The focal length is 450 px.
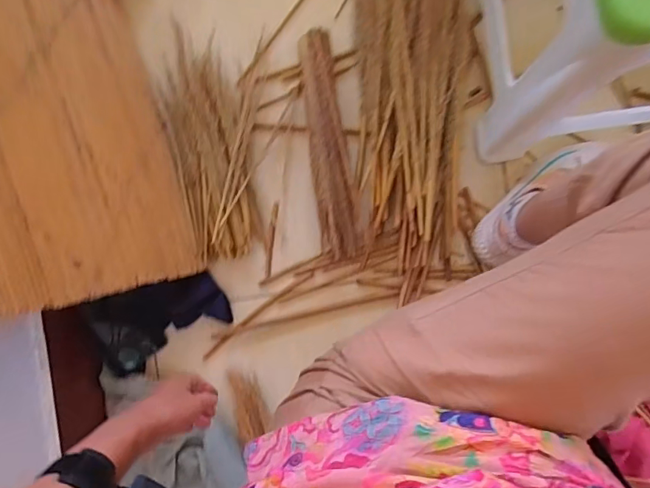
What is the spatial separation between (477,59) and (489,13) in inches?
3.39

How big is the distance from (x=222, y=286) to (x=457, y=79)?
47.3 cm

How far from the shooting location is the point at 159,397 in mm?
462

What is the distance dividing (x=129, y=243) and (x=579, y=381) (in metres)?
0.519

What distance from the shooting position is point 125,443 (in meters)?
0.405

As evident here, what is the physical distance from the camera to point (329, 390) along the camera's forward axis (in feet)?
1.191

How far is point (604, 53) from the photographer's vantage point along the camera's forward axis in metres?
0.420

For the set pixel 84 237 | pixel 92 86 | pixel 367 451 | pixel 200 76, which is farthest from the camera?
pixel 200 76

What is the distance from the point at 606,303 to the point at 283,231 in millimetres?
504

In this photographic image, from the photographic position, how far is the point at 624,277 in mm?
286

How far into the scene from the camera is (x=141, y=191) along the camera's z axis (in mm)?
624

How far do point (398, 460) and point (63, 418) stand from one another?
0.568m

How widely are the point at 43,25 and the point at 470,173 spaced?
0.614 meters

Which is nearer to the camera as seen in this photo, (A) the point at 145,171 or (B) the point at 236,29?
(A) the point at 145,171

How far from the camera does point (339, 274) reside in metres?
0.717

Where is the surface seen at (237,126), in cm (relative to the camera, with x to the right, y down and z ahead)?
(-13.7, -18.4, 70.3)

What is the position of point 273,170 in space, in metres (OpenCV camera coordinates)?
(-0.081, -0.117, 0.713)

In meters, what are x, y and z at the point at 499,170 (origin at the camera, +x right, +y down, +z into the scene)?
(0.269, -0.113, 0.694)

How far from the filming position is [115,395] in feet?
2.394

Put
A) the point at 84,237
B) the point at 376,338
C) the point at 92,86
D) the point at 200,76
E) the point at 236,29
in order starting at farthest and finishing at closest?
the point at 236,29, the point at 200,76, the point at 92,86, the point at 84,237, the point at 376,338

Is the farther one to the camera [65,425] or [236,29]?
[236,29]

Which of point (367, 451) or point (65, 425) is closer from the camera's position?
point (367, 451)

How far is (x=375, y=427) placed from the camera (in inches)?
12.21
